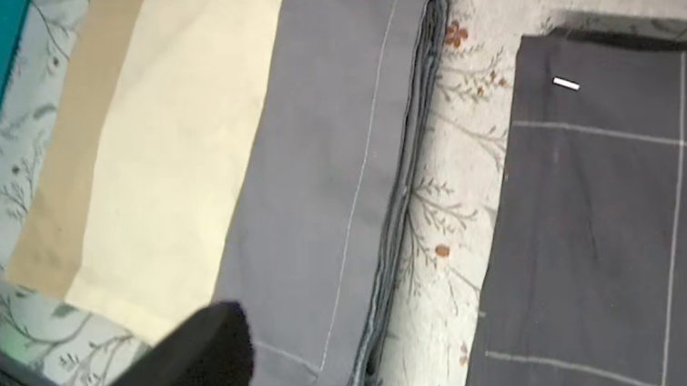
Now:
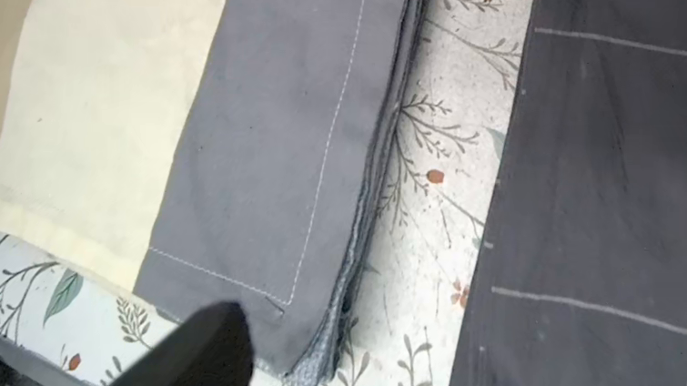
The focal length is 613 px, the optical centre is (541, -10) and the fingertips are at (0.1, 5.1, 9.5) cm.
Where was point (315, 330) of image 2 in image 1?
out of view
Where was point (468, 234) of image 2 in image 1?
[471, 302]
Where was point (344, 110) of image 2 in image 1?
[361, 196]
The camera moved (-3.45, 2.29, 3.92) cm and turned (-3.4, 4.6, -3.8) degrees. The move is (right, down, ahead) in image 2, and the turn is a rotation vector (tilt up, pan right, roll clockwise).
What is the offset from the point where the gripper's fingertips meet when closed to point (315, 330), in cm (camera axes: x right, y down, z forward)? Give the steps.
In image 1: out of view, so can't triangulate
Depth by eye ≈ 23.7 cm
Right of the camera ≈ -8.8 cm
Down from the camera ≈ 12.3 cm
Offset = (right, down, depth) − fingertips = (-8.8, 12.3, 23.7) − (0.1, 5.1, 9.5) = (-8.9, 7.2, 14.2) cm
Would the fingertips close on that exact spot? no
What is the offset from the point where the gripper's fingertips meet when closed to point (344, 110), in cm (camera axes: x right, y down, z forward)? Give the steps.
In image 1: (361, 196)
Lens distortion: small
Corrected for the turn = (361, 196) rotated by (3.4, -4.6, 3.8) degrees = (298, 147)
Shift in x = 298 − 344 = -46 px
Pixels from centre = 298 − 541 = -243 px
Depth = (focal length × move right − pixels from centre × move ahead) / shift = (613 × (-3.45) − (-243) × 3.92) / (-46) = (-2114.85 − (-952.56)) / (-46) = -1162.29 / (-46) = 25.3 cm
Right of the camera ≈ -8.1 cm
Down from the camera ≈ 4.6 cm
Offset = (right, down, depth) − fingertips = (-8.1, 4.6, 25.3) − (0.1, 5.1, 9.5) = (-8.2, -0.5, 15.8) cm
Would the fingertips close on that exact spot? no
